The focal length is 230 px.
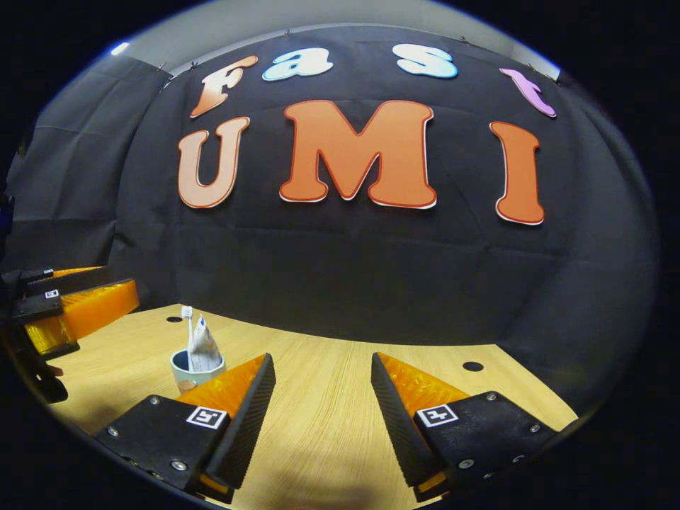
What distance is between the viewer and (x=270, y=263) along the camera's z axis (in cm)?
60.8

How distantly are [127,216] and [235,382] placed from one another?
77.1 centimetres

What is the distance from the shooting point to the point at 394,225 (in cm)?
52.3

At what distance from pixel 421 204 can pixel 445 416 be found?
0.503 m

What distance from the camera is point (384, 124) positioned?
47.6cm

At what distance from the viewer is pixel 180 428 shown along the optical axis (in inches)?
1.67

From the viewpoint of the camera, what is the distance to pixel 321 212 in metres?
0.553

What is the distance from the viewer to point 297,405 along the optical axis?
302mm

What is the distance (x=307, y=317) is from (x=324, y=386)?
0.260 m

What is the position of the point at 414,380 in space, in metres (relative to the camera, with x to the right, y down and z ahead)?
(0.041, 0.072, 0.101)

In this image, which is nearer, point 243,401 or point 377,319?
point 243,401

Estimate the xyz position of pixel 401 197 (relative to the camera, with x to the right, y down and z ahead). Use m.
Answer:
(0.140, -0.148, 0.504)

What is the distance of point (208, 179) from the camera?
616mm

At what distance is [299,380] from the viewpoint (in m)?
0.386

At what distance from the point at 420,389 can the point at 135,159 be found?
0.926 m

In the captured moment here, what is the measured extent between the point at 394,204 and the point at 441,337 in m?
0.403

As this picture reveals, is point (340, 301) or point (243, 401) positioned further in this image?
point (340, 301)

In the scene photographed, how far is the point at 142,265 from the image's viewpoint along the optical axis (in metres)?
0.551

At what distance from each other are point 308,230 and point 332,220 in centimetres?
6.7

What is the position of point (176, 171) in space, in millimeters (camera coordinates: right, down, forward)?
(-524, -338, 589)
